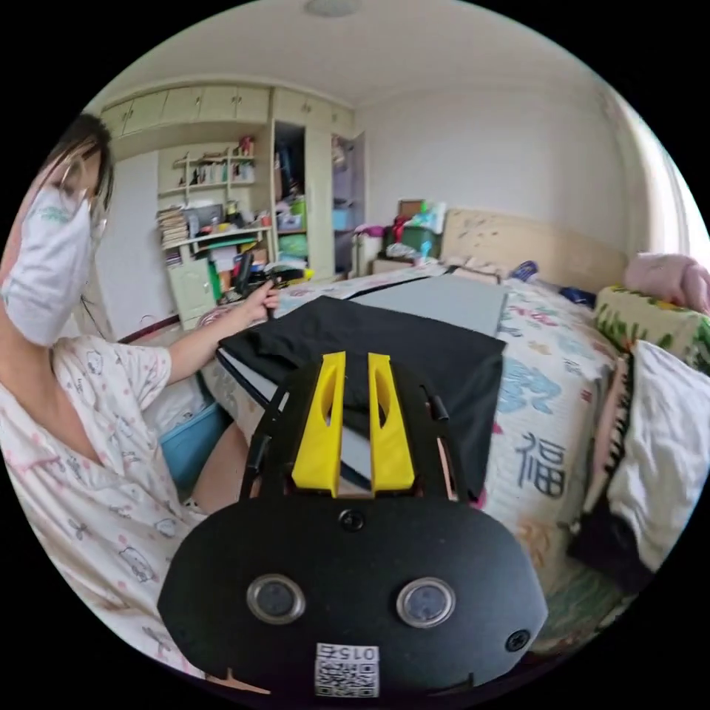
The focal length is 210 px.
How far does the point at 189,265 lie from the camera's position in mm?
1826

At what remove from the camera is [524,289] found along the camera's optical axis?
4.282 feet

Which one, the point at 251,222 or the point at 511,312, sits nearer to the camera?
the point at 511,312

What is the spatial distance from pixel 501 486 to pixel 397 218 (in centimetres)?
291.1

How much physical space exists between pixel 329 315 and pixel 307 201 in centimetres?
288.9

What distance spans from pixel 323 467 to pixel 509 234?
2916 millimetres

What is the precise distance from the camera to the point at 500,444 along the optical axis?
0.250 metres

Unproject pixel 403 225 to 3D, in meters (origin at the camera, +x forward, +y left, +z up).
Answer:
(2.263, -0.628, 1.653)

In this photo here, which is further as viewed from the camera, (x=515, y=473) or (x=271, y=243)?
(x=271, y=243)

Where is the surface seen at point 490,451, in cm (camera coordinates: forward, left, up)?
(24.5, -19.8, -13.3)

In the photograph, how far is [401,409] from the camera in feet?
0.275

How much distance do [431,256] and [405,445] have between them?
2761 mm

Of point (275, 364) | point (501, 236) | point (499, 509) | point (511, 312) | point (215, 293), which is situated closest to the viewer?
point (499, 509)

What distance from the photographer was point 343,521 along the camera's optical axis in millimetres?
45

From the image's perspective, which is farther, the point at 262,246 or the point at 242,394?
the point at 262,246

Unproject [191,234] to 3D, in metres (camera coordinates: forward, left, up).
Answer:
(1.742, 1.887, 1.453)

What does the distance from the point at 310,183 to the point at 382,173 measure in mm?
1136

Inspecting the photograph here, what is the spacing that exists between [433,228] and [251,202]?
262.1 cm

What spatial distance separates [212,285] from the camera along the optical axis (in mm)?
2238

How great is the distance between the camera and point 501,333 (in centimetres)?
53.8

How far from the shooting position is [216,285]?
2.317 metres

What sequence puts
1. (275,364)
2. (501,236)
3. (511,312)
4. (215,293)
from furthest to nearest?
1. (215,293)
2. (501,236)
3. (511,312)
4. (275,364)

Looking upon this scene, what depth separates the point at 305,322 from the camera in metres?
0.555
